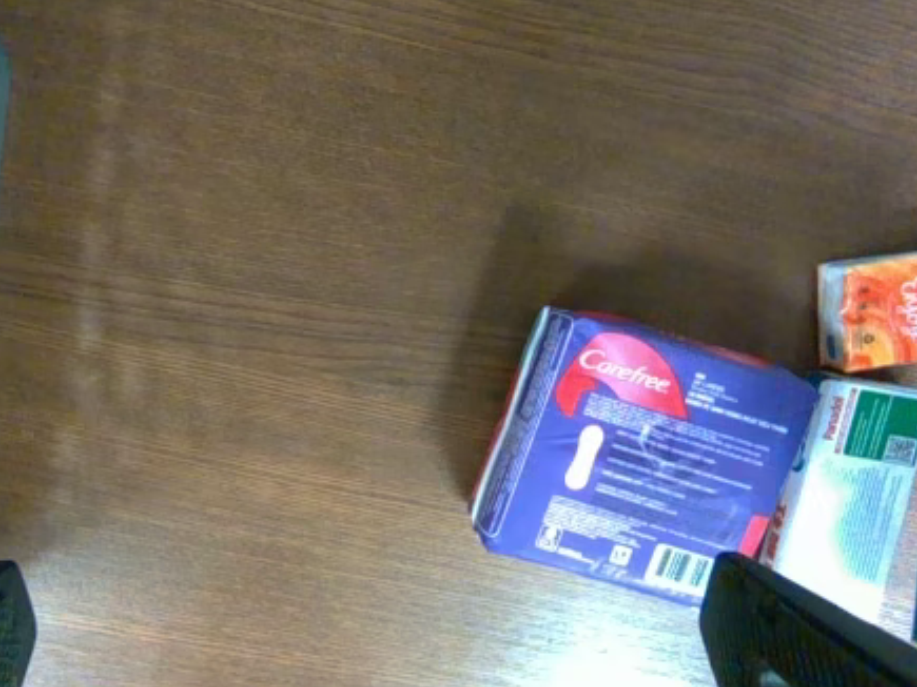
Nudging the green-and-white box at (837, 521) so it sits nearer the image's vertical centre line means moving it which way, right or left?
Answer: Left.
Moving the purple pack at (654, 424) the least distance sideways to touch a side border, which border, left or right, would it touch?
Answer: Right.
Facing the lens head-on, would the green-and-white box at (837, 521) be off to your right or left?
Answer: Left.
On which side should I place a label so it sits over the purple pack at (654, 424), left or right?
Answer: Right.
